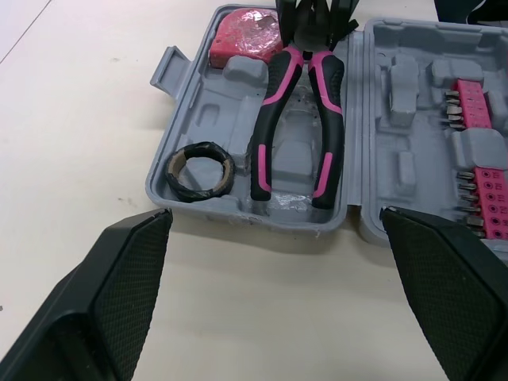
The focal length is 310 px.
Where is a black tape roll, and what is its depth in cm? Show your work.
Pixel: (178, 183)
Edge pixels: (167, 179), (234, 163)
Size in the image = √((234 - 167)² + (179 - 163)²) = 69 px
Real size ≈ 4.4 cm
Depth = focal length · real size / size in the image = 310 · 4.4 / 69 = 19.8 cm
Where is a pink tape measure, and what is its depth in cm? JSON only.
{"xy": [242, 36], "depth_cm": 25.9}
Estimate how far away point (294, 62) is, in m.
0.21
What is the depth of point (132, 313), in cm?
7.0
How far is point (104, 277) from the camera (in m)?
0.06
